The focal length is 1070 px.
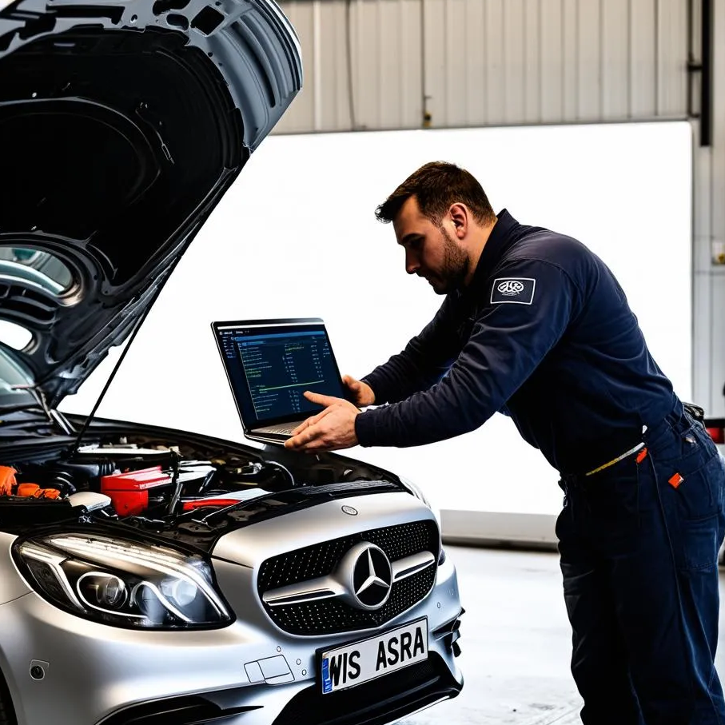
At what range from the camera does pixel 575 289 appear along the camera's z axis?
242 cm

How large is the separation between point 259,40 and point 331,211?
3.94 meters

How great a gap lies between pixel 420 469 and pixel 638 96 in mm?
2571

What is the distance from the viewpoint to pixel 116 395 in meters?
7.25

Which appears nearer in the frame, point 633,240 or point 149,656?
point 149,656

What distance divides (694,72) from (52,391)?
4189 mm

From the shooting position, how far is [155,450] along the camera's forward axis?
373 cm

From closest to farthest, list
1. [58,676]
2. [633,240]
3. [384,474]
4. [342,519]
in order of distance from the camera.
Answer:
[58,676], [342,519], [384,474], [633,240]

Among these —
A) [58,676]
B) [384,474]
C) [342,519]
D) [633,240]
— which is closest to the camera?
[58,676]

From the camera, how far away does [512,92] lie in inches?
252

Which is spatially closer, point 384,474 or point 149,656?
point 149,656

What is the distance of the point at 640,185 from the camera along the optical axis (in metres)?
6.14

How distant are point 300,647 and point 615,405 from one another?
0.93 metres

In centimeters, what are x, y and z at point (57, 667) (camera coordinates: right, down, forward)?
(-66, 66, 232)

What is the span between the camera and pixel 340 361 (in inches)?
269

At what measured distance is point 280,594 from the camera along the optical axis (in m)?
2.54

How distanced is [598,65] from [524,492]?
2.55 metres

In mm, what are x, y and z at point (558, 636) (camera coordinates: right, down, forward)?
(825, 1154, 4508)

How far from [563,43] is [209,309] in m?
2.77

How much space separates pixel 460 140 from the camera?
6.47 m

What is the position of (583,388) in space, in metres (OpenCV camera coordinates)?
(0.51, 0.06, 2.47)

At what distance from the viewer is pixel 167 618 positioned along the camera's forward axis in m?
2.43

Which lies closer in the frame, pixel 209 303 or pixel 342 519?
pixel 342 519
